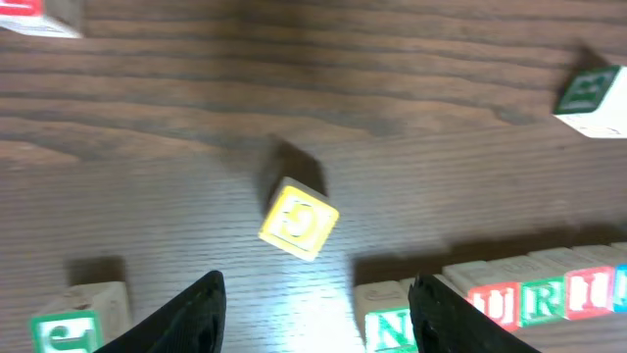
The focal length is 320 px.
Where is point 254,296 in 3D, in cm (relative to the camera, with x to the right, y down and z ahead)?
(-3.7, 7.3, 19.3)

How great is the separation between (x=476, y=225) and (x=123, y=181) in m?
0.214

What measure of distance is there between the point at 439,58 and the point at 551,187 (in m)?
0.115

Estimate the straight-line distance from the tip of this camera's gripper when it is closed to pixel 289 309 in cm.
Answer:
11.4

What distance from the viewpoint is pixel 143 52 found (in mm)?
167

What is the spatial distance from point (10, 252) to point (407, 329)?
22.2 cm

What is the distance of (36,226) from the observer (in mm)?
172

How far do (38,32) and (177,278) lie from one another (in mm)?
144

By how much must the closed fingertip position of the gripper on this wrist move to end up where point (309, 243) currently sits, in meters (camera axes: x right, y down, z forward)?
(-0.002, 0.000, 0.066)

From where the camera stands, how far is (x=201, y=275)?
0.188 metres

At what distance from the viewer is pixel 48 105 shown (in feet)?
0.540

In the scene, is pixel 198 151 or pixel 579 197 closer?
pixel 198 151

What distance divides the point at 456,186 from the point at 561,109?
0.080 metres

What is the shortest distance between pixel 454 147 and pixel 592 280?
11.1 centimetres

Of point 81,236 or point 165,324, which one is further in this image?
point 81,236

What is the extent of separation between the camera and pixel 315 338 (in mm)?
202

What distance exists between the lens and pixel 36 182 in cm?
16.9

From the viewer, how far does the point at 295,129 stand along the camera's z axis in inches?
7.17

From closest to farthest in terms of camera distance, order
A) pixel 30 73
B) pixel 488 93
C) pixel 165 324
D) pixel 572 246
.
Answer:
1. pixel 165 324
2. pixel 30 73
3. pixel 488 93
4. pixel 572 246

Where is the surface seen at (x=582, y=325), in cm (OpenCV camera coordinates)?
(19.2, 10.7, 22.7)

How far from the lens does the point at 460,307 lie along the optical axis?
7.1cm

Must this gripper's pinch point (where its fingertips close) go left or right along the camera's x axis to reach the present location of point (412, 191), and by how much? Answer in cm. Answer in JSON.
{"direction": "right", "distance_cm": 6.1}

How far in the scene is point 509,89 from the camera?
19.5cm

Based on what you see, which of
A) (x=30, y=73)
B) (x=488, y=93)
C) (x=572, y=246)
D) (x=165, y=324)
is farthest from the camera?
(x=572, y=246)

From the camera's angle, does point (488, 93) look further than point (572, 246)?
No

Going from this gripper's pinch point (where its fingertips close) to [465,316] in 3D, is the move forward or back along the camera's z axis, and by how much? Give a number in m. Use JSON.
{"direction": "back", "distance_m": 0.027}

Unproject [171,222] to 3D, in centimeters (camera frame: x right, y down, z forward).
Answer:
(-8.2, 2.6, 18.1)
